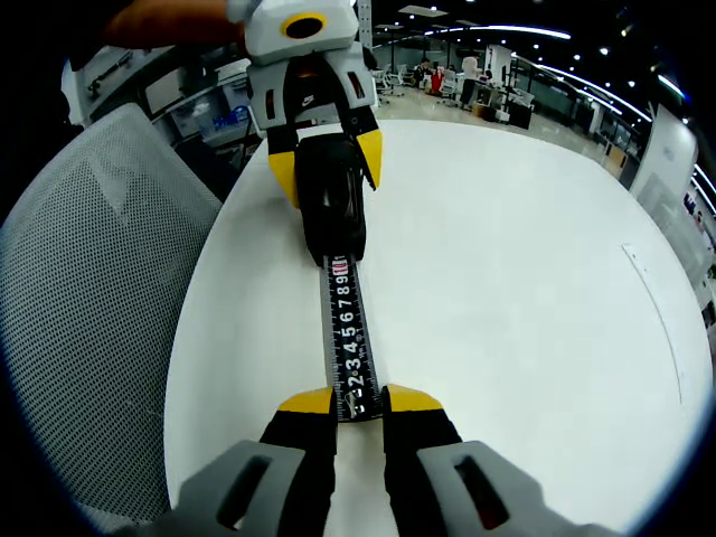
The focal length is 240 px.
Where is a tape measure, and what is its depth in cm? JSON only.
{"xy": [349, 352], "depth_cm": 12.6}
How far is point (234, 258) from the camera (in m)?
0.198
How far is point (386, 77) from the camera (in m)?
3.989
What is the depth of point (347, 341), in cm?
13.0
